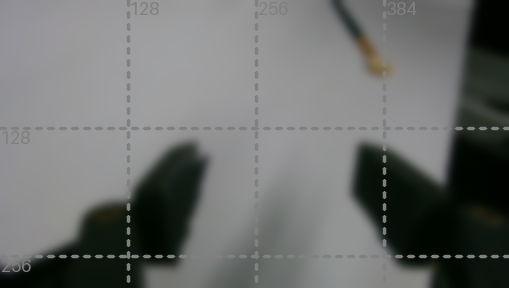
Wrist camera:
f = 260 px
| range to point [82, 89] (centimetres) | 21 |
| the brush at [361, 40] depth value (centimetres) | 28 |
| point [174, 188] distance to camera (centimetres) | 7 |
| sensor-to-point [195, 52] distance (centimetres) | 25 |
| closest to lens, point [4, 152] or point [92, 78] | point [4, 152] |
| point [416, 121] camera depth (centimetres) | 22 |
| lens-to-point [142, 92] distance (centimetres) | 22 |
